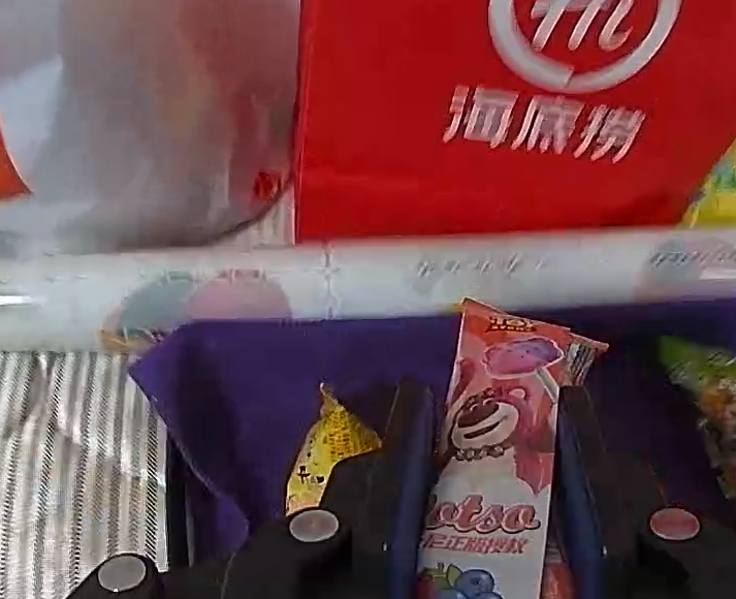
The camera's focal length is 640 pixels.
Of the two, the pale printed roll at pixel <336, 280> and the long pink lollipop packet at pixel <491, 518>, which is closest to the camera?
The long pink lollipop packet sits closer.

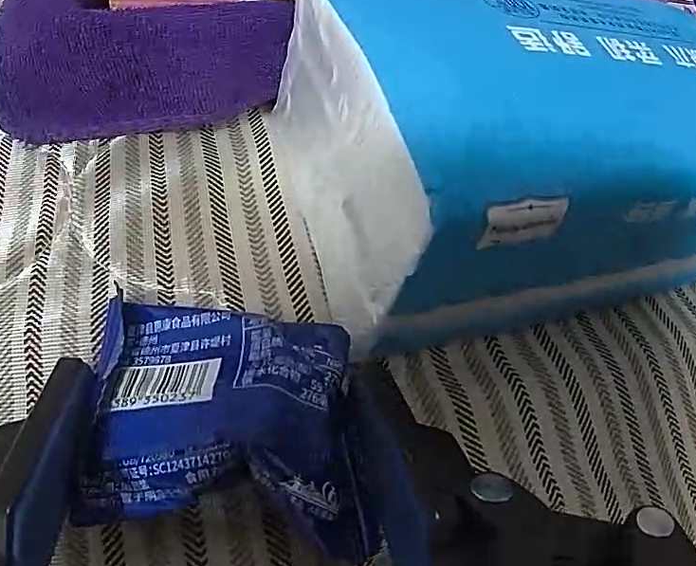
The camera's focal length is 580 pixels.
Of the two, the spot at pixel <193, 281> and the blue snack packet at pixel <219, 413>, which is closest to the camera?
The blue snack packet at pixel <219, 413> sits closer.

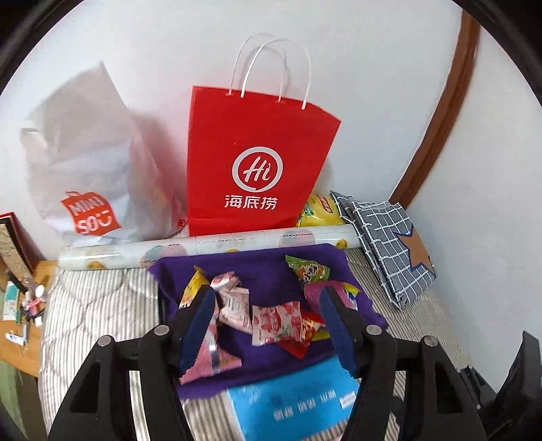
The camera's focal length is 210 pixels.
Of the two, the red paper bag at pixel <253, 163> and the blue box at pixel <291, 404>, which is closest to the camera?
The blue box sits closer.

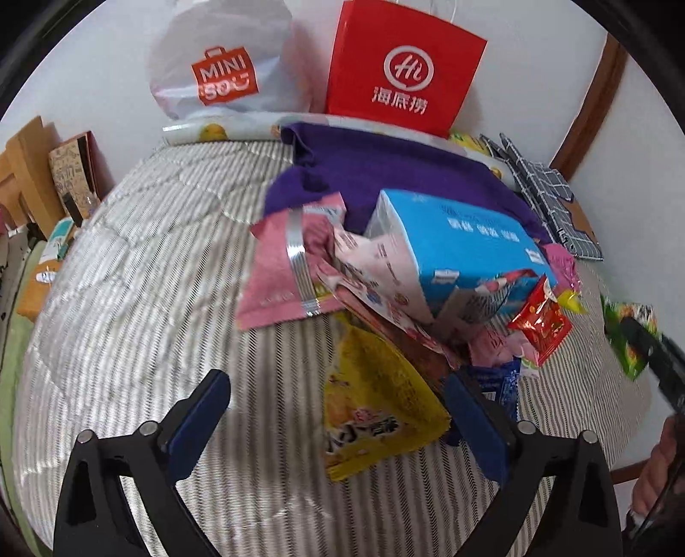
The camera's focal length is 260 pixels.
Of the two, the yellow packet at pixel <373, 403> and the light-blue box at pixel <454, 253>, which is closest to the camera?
The yellow packet sits closer.

